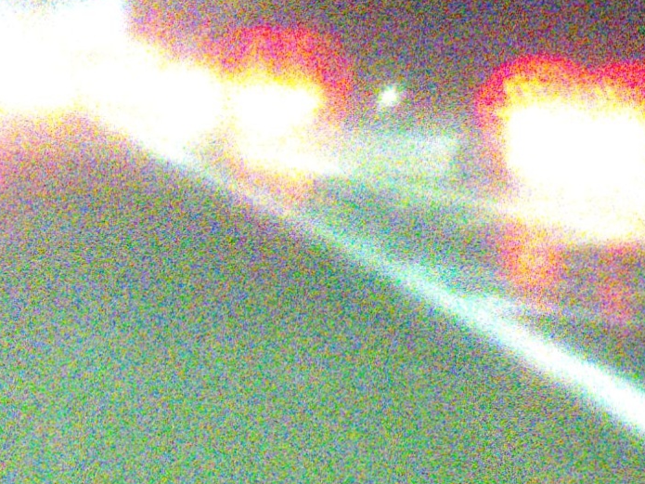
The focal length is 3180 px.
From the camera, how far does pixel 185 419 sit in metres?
14.0

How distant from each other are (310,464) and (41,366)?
4.50 meters

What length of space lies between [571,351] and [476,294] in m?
4.10

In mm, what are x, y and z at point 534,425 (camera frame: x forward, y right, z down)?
(13921, 919, 790)

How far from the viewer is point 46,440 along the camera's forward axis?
1308 centimetres

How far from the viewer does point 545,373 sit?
16807 mm

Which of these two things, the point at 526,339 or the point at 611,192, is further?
the point at 611,192

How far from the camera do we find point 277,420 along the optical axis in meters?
14.0

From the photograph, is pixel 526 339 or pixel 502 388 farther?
pixel 526 339

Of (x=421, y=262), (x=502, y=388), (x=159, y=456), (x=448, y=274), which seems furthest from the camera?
(x=421, y=262)

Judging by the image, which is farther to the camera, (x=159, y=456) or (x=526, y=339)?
(x=526, y=339)

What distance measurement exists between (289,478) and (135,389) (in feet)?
11.8

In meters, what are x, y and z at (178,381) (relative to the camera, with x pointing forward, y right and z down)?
(16.07, -0.72, 0.70)

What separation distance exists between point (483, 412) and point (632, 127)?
30.2 meters

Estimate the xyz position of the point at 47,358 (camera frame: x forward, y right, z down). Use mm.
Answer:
(16448, -1420, 598)

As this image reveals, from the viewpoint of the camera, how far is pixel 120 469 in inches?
475

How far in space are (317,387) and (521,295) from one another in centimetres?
615

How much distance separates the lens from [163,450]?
41.6 ft

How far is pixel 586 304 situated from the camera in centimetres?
2109

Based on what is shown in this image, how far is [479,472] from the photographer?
40.0 feet

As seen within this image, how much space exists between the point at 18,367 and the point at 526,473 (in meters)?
4.92

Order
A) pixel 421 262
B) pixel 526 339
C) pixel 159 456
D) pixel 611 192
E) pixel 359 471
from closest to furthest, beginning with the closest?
1. pixel 359 471
2. pixel 159 456
3. pixel 526 339
4. pixel 421 262
5. pixel 611 192

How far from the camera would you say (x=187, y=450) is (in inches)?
509
